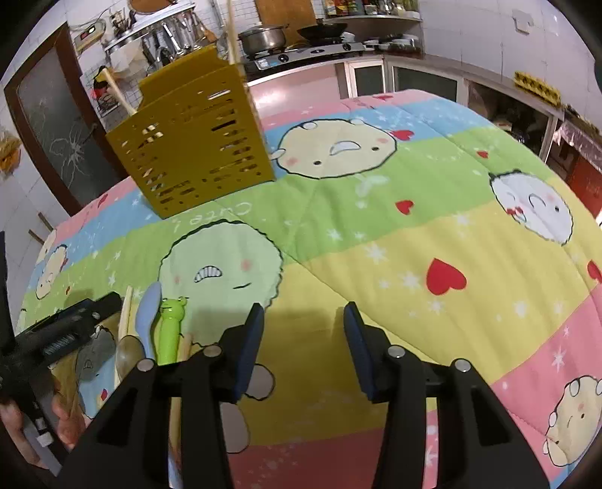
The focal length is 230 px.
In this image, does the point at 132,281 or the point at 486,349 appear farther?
the point at 132,281

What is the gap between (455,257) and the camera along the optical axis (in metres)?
0.127

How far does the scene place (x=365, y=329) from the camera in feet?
0.304

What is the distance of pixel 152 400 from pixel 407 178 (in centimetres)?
22.0

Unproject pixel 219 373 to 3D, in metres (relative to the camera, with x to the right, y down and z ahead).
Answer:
(-0.028, 0.043, 0.067)

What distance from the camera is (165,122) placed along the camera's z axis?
0.165 meters

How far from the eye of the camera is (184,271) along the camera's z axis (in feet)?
0.579

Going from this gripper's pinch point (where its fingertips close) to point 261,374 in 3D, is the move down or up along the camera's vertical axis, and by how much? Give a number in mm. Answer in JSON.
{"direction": "down", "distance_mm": 36}

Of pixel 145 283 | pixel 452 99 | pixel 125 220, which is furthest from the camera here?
pixel 452 99

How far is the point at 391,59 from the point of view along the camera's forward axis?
96.7cm

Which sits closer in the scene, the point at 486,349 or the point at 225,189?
the point at 486,349

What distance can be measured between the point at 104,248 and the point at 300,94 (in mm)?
1159

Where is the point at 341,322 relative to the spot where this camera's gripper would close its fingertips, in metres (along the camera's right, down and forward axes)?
(0.022, 0.007, -0.002)

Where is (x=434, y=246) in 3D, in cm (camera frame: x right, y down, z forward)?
(8.8, 0.0, 13.6)

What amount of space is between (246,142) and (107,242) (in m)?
0.246

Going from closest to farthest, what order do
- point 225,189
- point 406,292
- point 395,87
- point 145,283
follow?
1. point 406,292
2. point 145,283
3. point 225,189
4. point 395,87

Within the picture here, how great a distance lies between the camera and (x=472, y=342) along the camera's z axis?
0.095m

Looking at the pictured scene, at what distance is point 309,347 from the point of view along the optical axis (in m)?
0.121

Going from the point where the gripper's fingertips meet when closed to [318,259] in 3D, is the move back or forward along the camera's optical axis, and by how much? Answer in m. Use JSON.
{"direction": "forward", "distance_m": 0.028}

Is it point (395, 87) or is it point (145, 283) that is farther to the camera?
point (395, 87)

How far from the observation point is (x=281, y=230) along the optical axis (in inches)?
7.20

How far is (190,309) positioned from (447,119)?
366mm

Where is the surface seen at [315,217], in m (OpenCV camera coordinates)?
(0.010, -0.023, 0.183)

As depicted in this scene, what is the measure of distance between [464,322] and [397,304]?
4.4 centimetres

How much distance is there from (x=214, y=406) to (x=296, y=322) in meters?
0.085

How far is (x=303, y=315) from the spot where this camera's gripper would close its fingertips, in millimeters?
7

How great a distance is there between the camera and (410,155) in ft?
0.664
